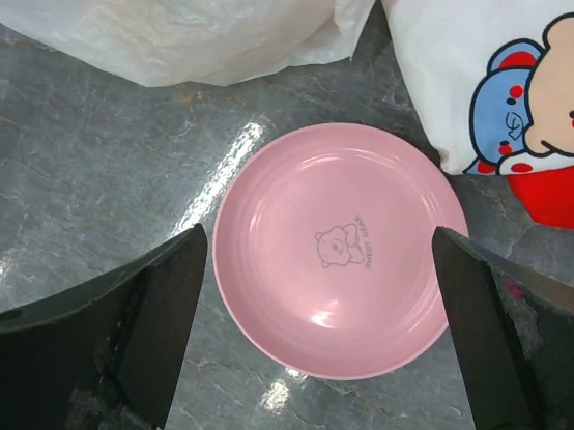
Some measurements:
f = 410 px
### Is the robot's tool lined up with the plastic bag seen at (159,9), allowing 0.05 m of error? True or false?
False

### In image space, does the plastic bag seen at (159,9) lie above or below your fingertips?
Above

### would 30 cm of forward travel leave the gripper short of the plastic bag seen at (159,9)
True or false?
False

